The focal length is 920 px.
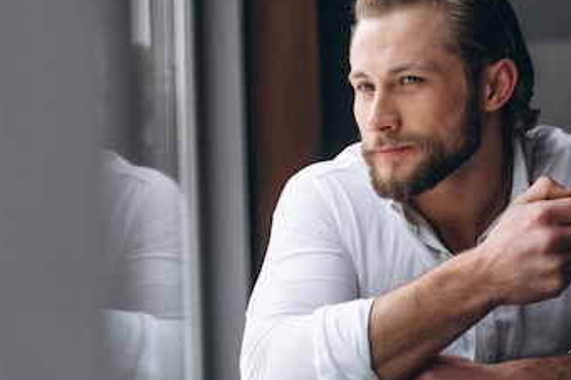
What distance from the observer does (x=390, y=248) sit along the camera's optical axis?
1572mm

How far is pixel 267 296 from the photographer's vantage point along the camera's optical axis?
1.38m

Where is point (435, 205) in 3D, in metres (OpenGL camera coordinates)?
(0.27, -0.03, -1.67)

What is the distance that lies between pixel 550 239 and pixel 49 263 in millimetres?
676

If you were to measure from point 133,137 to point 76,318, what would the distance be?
46cm

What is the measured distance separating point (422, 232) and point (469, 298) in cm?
39

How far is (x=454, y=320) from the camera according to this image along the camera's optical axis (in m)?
1.20

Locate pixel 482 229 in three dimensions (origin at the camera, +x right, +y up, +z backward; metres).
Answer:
(0.37, -0.07, -1.69)

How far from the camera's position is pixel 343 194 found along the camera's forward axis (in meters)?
1.58

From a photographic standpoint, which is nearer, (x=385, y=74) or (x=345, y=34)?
(x=385, y=74)

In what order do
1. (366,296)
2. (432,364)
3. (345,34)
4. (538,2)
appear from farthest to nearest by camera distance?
1. (538,2)
2. (345,34)
3. (366,296)
4. (432,364)

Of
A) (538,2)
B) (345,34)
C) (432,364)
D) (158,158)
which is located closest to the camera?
(432,364)

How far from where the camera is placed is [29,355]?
1240 millimetres

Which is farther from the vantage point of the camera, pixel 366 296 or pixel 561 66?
pixel 561 66

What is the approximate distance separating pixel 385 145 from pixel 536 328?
41cm

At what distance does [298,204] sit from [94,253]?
0.34 metres

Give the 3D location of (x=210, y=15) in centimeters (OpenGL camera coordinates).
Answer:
(-18, 43, -230)

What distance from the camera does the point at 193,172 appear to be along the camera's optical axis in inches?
89.2

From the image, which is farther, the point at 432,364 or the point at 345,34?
the point at 345,34

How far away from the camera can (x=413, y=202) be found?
5.38 feet

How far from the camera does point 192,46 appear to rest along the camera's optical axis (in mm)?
2255

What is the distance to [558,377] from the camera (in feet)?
3.93

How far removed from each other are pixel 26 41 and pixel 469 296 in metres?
0.70
